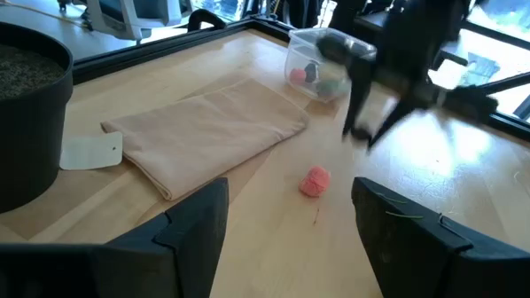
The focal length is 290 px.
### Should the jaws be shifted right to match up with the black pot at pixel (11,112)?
No

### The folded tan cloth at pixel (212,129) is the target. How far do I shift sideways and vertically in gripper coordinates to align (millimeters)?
Move the gripper 62 mm to the left and 43 mm down.

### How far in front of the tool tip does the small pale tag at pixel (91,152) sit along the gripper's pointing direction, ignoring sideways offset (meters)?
0.132 m along the approach axis.

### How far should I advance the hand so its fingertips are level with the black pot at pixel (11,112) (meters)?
The black pot at pixel (11,112): 0.053 m.

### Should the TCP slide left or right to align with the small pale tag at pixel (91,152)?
Looks like left.

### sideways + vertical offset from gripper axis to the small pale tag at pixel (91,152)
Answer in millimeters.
The in-plane displacement from the gripper axis to the small pale tag at pixel (91,152) amounts to 155 mm to the left and 39 mm down.

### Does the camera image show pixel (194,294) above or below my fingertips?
Pixel (194,294) appears below the fingertips in the camera image.

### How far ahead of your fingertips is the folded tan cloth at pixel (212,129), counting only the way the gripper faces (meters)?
About 0.211 m, forward only.

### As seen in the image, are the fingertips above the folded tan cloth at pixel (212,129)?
No.

